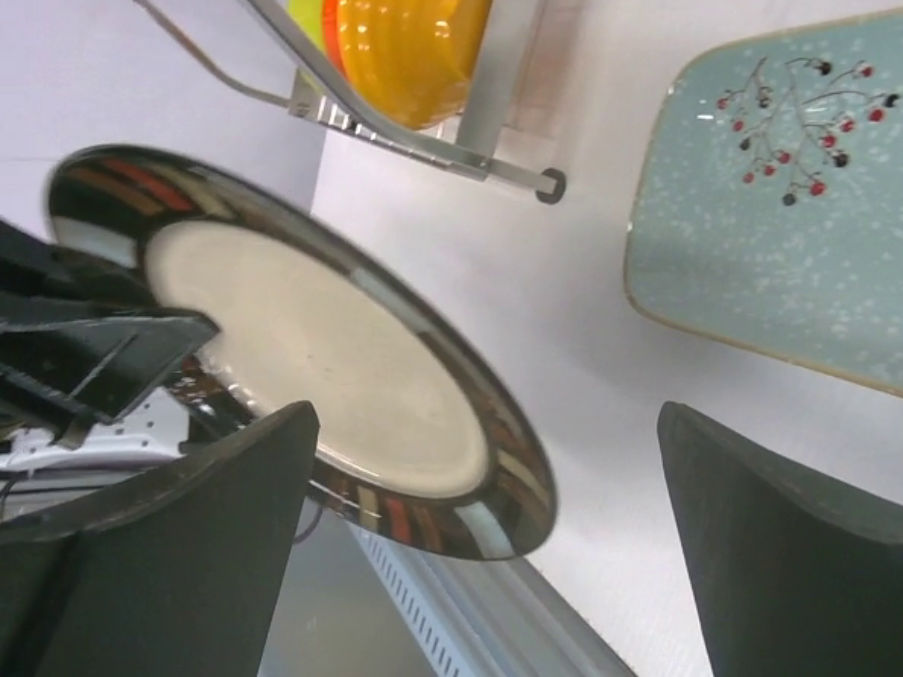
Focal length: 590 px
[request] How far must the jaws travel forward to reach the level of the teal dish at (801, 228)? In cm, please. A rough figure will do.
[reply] 12 cm.
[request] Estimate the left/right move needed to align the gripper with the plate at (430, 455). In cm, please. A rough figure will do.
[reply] 2 cm left.
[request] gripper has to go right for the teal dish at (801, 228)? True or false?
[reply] True.
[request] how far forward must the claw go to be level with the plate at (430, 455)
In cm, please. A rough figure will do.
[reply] 4 cm.
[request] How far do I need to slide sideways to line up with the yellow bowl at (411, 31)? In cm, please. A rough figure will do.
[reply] 4 cm left.
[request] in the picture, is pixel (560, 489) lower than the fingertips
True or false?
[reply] True.
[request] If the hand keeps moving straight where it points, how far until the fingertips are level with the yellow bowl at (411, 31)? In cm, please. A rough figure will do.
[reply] 26 cm.
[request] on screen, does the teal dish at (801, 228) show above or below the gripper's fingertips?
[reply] Above.
